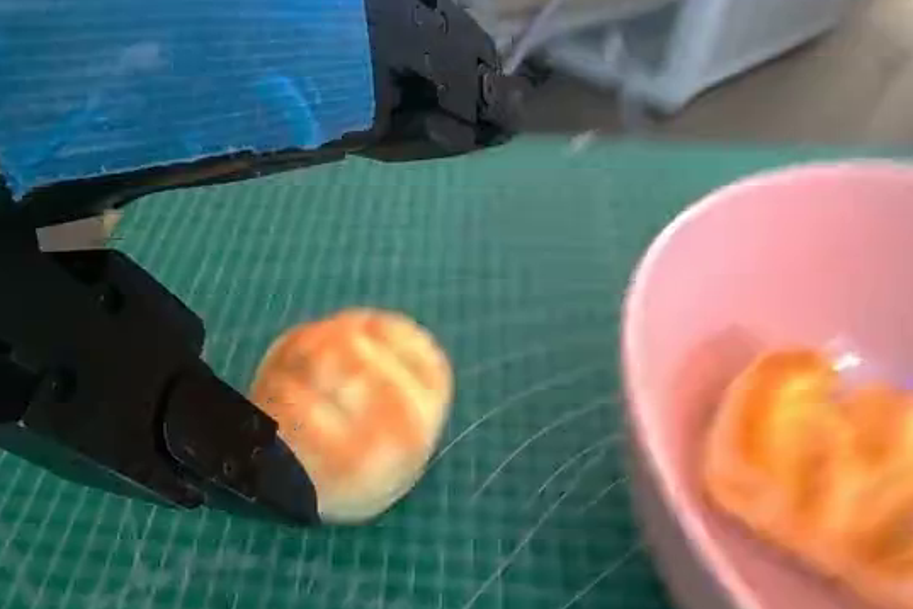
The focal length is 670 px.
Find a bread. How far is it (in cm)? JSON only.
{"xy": [354, 385], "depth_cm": 22.6}
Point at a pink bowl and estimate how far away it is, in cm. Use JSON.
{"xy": [801, 256], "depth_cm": 23.3}
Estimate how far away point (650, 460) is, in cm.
15.6
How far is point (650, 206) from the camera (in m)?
0.36
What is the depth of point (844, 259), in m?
0.23
